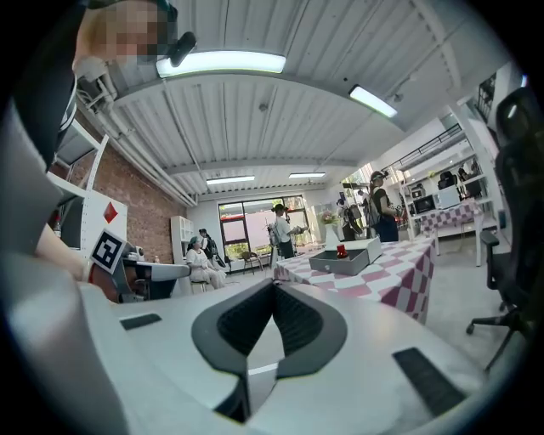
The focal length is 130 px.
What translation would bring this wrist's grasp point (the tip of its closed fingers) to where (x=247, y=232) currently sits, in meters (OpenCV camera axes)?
(-0.902, 0.645, 4.672)

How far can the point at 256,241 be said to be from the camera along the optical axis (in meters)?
4.795

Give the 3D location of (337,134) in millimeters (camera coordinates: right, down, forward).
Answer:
(1534, -1868, 2545)

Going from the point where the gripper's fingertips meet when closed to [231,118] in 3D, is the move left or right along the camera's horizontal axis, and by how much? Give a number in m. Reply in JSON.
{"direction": "left", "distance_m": 0.658}

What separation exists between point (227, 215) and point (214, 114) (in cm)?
359.1

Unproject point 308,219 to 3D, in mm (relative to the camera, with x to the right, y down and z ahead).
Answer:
(1505, 234, 5188)

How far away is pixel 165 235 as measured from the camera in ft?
8.487

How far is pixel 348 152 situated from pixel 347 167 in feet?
2.556

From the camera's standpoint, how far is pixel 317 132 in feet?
8.062

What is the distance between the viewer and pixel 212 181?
2.927 meters

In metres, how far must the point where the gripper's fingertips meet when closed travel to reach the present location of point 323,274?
0.470

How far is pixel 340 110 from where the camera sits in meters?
1.837

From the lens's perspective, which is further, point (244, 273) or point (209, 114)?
point (244, 273)

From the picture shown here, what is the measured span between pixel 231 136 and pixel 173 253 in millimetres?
3076

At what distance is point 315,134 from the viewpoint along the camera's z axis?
98.89 inches

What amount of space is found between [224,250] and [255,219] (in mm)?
1637

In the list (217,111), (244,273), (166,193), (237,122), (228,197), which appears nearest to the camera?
(217,111)

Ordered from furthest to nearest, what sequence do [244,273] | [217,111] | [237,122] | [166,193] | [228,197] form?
[228,197], [244,273], [166,193], [237,122], [217,111]

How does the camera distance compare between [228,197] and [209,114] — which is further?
[228,197]

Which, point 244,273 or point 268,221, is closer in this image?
point 244,273

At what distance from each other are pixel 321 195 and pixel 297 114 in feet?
12.792

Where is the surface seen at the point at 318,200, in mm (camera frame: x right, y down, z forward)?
(1958, -550, 5200)

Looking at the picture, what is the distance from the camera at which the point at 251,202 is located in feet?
16.465

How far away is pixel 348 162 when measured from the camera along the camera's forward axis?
3.805 meters

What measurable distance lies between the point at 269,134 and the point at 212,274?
293.4 cm

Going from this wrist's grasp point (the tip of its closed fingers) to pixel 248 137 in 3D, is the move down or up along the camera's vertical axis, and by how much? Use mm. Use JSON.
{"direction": "up", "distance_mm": 1582}

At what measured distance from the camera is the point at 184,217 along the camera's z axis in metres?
3.981
